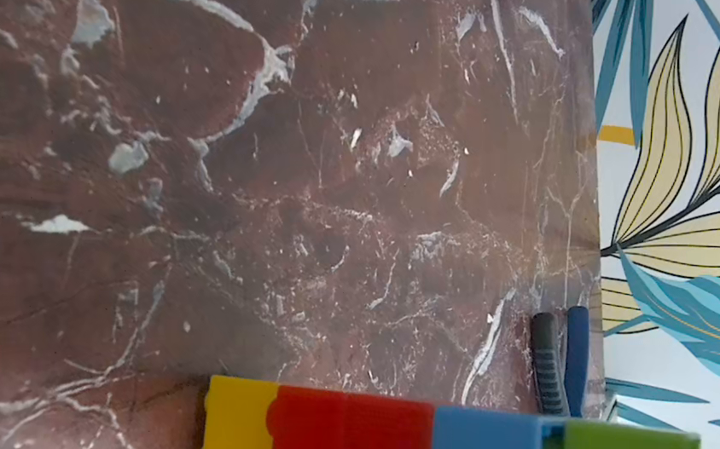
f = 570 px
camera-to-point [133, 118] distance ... 15.2 centimeters
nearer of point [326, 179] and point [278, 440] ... point [278, 440]
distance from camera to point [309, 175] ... 22.1 centimeters
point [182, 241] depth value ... 16.3 centimeters
